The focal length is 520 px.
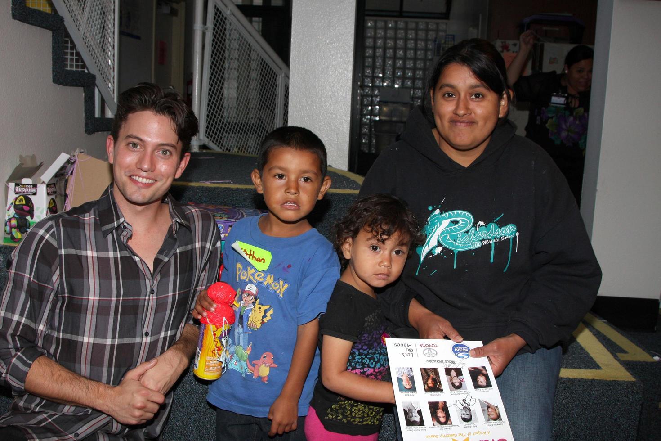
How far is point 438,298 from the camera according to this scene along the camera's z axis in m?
1.59

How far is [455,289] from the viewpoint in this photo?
1.55 metres

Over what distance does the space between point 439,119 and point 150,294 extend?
3.26ft

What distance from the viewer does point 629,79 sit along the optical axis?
9.45 feet

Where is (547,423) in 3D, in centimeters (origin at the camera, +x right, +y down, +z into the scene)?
(59, 56, 142)

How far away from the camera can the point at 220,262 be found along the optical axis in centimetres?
171

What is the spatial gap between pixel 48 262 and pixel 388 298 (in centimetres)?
96

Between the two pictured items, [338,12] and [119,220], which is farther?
[338,12]

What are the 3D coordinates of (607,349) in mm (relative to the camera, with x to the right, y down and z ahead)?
(1117, 520, 2098)

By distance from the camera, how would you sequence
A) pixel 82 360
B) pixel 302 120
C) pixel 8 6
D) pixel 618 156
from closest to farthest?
1. pixel 82 360
2. pixel 8 6
3. pixel 618 156
4. pixel 302 120

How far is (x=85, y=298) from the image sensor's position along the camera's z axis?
4.51 feet

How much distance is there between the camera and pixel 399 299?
161 centimetres

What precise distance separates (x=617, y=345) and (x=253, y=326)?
5.97ft

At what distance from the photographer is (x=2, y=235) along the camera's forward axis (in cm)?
231

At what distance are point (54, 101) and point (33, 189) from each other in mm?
656

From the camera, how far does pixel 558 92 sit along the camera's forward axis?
139 inches

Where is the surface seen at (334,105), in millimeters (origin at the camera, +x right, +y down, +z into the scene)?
(25, -765, 3447)

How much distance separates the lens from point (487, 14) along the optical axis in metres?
5.51

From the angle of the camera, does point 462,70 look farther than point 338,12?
No

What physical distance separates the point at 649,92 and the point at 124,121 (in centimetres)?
276

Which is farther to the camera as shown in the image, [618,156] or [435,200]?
[618,156]

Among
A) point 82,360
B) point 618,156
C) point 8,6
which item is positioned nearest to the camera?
point 82,360

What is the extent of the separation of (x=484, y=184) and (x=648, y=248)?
203 cm
